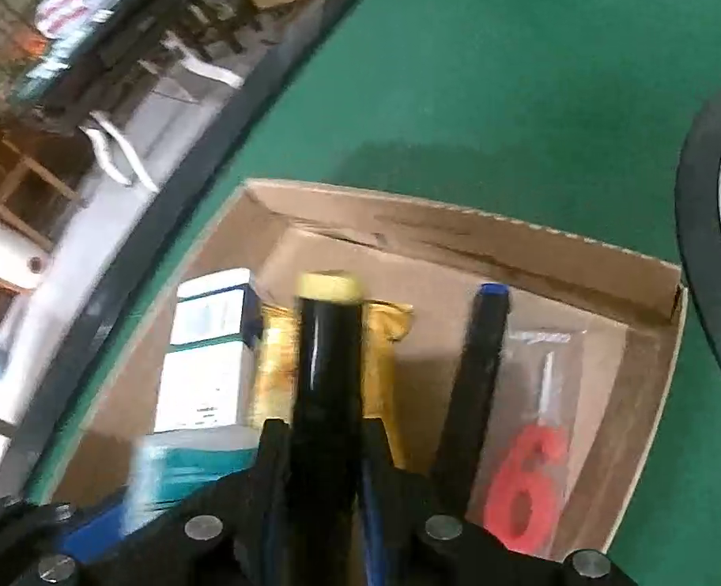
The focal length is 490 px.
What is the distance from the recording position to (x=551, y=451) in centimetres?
13.9

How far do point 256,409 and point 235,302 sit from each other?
4.9 centimetres

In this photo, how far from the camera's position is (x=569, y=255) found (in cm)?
14.7

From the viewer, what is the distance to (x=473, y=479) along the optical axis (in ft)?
0.46

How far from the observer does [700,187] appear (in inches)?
6.52

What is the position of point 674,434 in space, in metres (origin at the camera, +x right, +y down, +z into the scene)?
(0.103, 0.044, 0.131)

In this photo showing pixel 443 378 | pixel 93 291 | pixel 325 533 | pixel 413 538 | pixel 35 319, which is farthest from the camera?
pixel 35 319

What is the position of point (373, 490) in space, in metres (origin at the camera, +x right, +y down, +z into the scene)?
(0.003, 0.035, 0.083)

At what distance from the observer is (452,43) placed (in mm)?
286

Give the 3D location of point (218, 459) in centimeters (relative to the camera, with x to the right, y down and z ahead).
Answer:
(-4.2, 5.0, 13.7)

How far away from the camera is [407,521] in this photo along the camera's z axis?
0.07m

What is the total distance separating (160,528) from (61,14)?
1891 mm

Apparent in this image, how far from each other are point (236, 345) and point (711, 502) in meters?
0.18

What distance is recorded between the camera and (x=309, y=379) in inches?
3.77

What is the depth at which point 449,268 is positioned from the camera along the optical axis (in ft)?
0.65

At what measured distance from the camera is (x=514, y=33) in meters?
0.27

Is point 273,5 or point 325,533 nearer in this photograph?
point 325,533

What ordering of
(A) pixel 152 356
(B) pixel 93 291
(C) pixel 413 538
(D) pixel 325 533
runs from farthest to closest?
(B) pixel 93 291 > (A) pixel 152 356 > (D) pixel 325 533 > (C) pixel 413 538

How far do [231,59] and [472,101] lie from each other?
2443 mm

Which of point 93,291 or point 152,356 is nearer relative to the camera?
point 152,356

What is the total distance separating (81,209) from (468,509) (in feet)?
8.74

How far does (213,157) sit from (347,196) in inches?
7.14

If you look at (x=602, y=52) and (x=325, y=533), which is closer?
(x=325, y=533)
